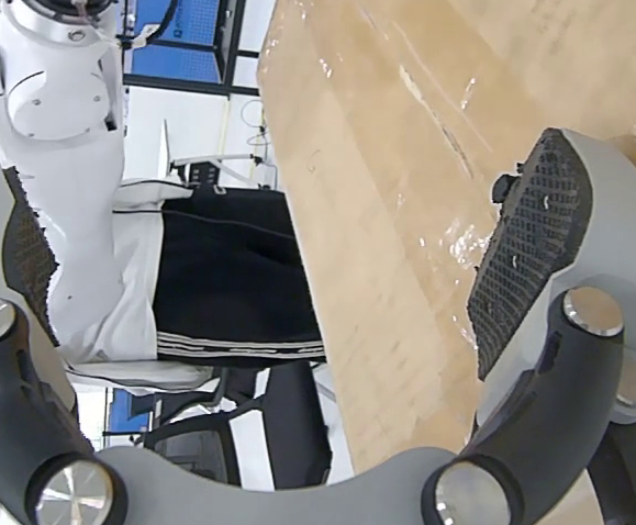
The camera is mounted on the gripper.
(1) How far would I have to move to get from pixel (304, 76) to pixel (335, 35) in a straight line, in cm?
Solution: ~4.6 cm
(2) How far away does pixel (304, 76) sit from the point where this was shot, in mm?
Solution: ~279 mm
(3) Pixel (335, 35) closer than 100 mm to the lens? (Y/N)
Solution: N
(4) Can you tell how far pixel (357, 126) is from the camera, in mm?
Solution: ~218 mm
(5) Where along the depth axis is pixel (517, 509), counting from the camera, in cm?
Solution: ~6.5 cm
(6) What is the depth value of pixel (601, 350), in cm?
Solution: ~7.6 cm
